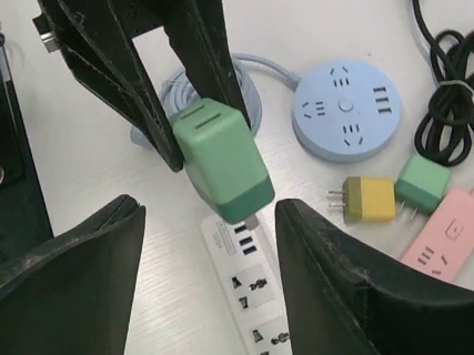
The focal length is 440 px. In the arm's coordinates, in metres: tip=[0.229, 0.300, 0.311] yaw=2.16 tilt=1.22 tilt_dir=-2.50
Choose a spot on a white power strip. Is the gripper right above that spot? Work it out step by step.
White power strip: at (239, 250)
Where the gripper would land: (222, 221)
Offset right in the picture ≈ -0.016 m, ignoring height (the point only appears right of the landing spot because of the viewpoint)
Offset up in the picture ≈ 0.016 m, ignoring height (the point only appears below the landing spot because of the viewpoint)
Picture right, in the arm's axes = (cos(yaw), sin(yaw)) = (cos(2.16), sin(2.16)) = (-0.556, 0.831)
Picture up, in the arm's axes = (-sin(yaw), cos(yaw)) = (-0.831, -0.556)
Move = offset right · picture right + offset up · picture up = -0.016 · (-0.556, 0.831) + 0.016 · (-0.831, -0.556) = (-0.004, -0.022) m
New position = tip + move = (0.229, 0.300) + (-0.004, -0.022) = (0.225, 0.278) m
Distance to move = √((-0.004)² + (-0.022)²) = 0.022 m
Lined up (within 0.02 m)? 0.022 ≥ 0.02, so no
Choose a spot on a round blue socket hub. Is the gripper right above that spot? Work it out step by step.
Round blue socket hub: at (348, 104)
Where the gripper would land: (222, 221)
Offset right in the picture ≈ 0.098 m
Offset up in the picture ≈ 0.162 m
Picture right, in the arm's axes = (cos(yaw), sin(yaw)) = (cos(2.16), sin(2.16)) = (-0.556, 0.831)
Picture up, in the arm's axes = (-sin(yaw), cos(yaw)) = (-0.831, -0.556)
Move = offset right · picture right + offset up · picture up = 0.098 · (-0.556, 0.831) + 0.162 · (-0.831, -0.556) = (-0.189, -0.009) m
New position = tip + move = (0.229, 0.300) + (-0.189, -0.009) = (0.040, 0.291) m
Distance to move = √((-0.189)² + (-0.009)²) = 0.189 m
Lined up (within 0.02 m)? 0.189 ≥ 0.02, so no
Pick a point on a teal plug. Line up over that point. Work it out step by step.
Teal plug: at (224, 165)
Where the gripper would land: (222, 221)
Offset right in the picture ≈ 0.003 m
Offset up in the picture ≈ 0.020 m
Picture right, in the arm's axes = (cos(yaw), sin(yaw)) = (cos(2.16), sin(2.16)) = (-0.556, 0.831)
Picture up, in the arm's axes = (-sin(yaw), cos(yaw)) = (-0.831, -0.556)
Move = offset right · picture right + offset up · picture up = 0.003 · (-0.556, 0.831) + 0.020 · (-0.831, -0.556) = (-0.018, -0.009) m
New position = tip + move = (0.229, 0.300) + (-0.018, -0.009) = (0.211, 0.291) m
Distance to move = √((-0.018)² + (-0.009)²) = 0.02012 m
Already lined up (within 0.02 m)? 0.02012 ≥ 0.02, so no
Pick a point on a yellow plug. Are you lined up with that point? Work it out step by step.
Yellow plug: at (367, 196)
Where the gripper would land: (222, 221)
Offset right in the picture ≈ 0.108 m
Offset up in the picture ≈ 0.065 m
Picture right, in the arm's axes = (cos(yaw), sin(yaw)) = (cos(2.16), sin(2.16)) = (-0.556, 0.831)
Picture up, in the arm's axes = (-sin(yaw), cos(yaw)) = (-0.831, -0.556)
Move = offset right · picture right + offset up · picture up = 0.108 · (-0.556, 0.831) + 0.065 · (-0.831, -0.556) = (-0.114, 0.054) m
New position = tip + move = (0.229, 0.300) + (-0.114, 0.054) = (0.115, 0.354) m
Distance to move = √((-0.114)² + 0.054²) = 0.126 m
Lined up (within 0.02 m)? 0.126 ≥ 0.02, so no
